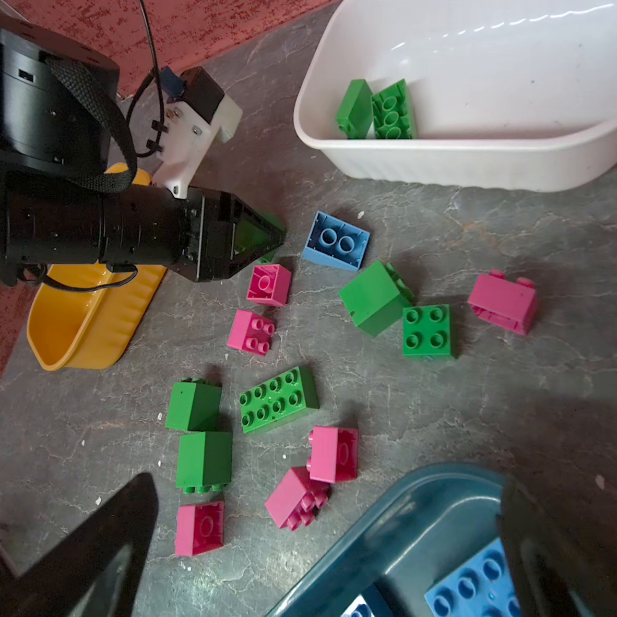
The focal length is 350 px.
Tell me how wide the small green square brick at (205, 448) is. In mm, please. 44
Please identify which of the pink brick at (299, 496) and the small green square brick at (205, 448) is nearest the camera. pink brick
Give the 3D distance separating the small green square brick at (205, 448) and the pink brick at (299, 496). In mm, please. 98
